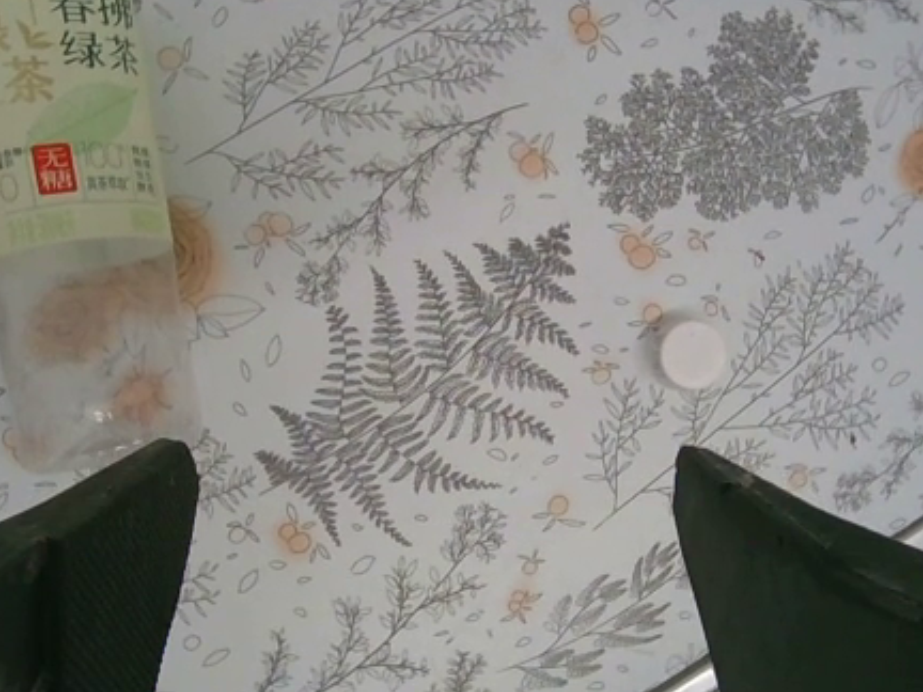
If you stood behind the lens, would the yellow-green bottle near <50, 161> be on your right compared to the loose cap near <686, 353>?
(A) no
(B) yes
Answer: (A) no
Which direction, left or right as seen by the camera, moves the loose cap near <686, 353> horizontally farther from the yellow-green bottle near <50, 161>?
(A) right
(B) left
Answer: (A) right
